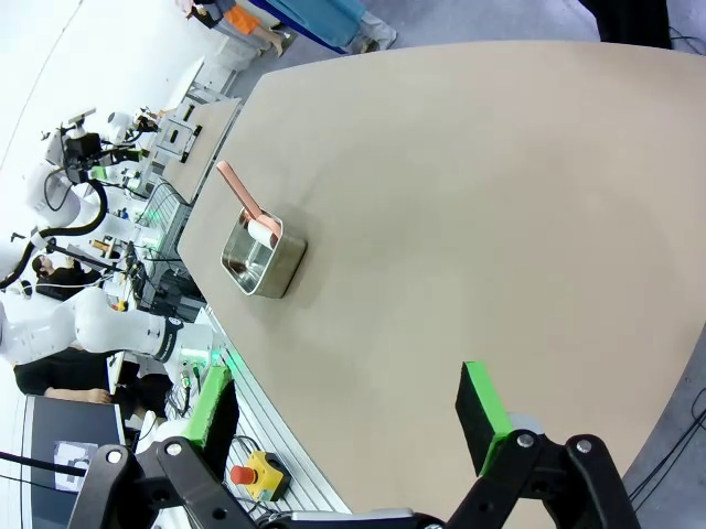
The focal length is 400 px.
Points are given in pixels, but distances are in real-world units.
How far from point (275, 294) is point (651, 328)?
506 mm

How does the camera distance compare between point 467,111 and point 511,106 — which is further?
point 467,111

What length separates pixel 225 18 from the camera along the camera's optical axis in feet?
13.338

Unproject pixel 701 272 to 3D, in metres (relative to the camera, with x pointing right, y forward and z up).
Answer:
(0.273, 0.230, 0.000)

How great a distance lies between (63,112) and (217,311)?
4.927 metres

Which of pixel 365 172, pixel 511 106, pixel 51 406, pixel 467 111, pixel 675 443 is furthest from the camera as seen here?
pixel 51 406

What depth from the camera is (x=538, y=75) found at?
399mm

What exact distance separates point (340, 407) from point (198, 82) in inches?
224.55

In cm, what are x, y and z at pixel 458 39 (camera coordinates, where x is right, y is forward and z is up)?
(53.7, 177.5, 120.1)

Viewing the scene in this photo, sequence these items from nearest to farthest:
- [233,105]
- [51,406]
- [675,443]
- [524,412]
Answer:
[524,412] < [675,443] < [51,406] < [233,105]

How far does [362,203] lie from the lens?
0.558 m

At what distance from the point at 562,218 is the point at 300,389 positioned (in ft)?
1.275

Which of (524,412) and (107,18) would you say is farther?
(107,18)

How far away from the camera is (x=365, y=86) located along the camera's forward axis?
65.8cm

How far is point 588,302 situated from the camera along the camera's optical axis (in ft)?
0.981

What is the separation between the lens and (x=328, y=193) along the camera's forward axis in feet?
2.057

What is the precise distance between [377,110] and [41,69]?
5279 millimetres

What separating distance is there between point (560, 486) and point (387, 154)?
515 mm

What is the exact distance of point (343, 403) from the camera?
1.524 feet

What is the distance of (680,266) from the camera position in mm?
246

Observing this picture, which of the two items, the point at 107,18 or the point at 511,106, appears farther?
the point at 107,18

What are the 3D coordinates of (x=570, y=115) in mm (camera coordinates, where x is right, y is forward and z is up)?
(228, 356, 165)

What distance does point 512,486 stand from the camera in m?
0.080
